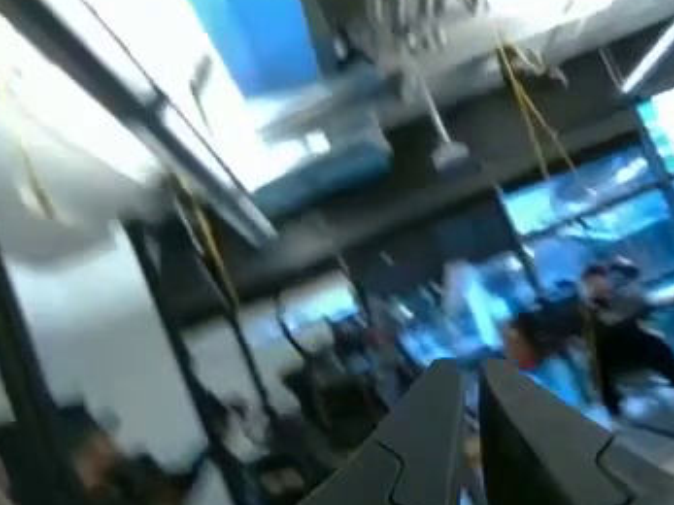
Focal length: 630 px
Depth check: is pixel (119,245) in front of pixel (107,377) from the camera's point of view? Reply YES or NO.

NO.

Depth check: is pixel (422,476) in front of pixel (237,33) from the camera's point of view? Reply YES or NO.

YES.

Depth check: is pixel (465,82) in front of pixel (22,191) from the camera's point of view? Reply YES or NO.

NO.

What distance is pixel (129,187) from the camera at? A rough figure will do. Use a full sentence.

The z-distance from the camera to pixel (129,187) is 12 ft.

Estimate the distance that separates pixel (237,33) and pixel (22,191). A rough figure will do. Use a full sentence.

The actual distance between pixel (237,33) and pixel (22,191) is close to 4 ft.

